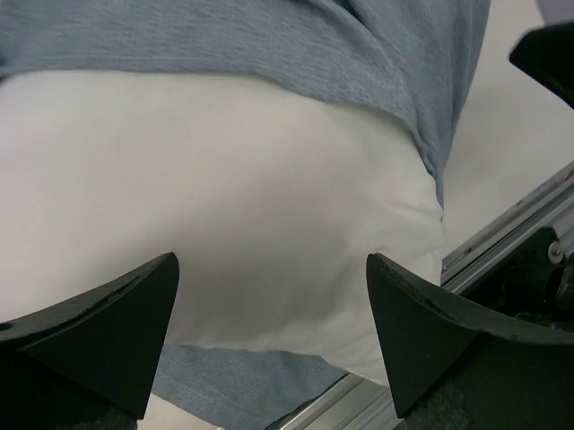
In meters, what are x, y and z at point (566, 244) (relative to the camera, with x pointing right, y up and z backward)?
(0.403, -0.036, -0.500)

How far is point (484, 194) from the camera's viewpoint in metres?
0.455

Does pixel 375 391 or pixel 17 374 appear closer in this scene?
pixel 17 374

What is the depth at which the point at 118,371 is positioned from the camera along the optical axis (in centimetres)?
9.7

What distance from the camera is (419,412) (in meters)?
0.094

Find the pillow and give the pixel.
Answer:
(224, 179)

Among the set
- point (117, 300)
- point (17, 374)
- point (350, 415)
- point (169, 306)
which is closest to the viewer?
point (17, 374)

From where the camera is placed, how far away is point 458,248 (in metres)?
0.439

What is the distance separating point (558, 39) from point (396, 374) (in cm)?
13.4

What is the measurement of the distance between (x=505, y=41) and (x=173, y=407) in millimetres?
597

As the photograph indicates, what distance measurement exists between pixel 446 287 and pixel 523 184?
0.189 metres

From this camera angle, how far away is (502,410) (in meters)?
0.061

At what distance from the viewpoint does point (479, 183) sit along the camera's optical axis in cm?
45.2

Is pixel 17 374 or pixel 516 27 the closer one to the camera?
pixel 17 374

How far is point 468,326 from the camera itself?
73 millimetres

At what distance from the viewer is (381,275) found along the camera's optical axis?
12.9 centimetres

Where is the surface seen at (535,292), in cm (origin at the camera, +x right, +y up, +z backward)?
(29.1, -8.5, -40.4)
